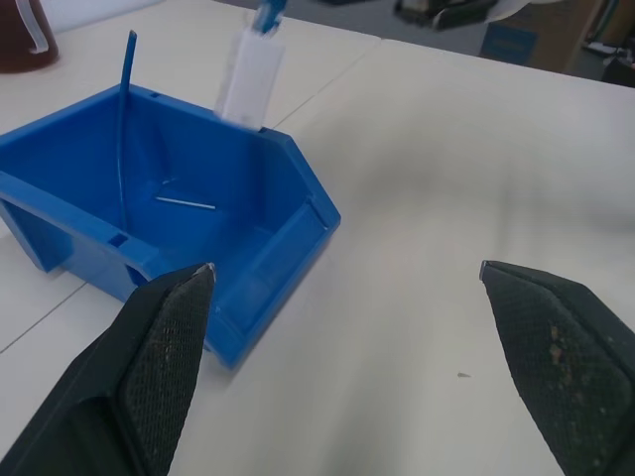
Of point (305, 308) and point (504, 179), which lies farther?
point (504, 179)

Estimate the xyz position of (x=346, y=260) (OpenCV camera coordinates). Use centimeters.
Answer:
(2.2, 1.6, 30.0)

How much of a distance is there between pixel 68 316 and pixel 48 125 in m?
0.124

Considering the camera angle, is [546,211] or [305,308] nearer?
[305,308]

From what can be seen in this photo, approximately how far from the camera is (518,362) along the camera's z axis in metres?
0.085

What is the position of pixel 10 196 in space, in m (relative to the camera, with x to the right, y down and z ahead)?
(-0.170, -0.024, 0.213)

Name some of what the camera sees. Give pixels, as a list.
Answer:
- thin dark-blue strand (121,118)
- coupler (247,74)

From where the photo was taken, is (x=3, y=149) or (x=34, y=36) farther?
(x=34, y=36)

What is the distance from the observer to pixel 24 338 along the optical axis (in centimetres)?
23.9

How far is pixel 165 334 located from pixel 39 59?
2.032ft

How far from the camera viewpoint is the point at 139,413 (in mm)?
61

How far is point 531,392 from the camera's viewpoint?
0.080 m

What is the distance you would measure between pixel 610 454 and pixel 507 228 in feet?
1.035

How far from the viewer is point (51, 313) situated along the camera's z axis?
9.91 inches

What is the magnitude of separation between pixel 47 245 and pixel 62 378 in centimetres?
24.3

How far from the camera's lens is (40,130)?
24.4 centimetres

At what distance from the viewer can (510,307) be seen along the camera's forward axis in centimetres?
8.8

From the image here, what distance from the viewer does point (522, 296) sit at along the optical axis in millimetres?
83
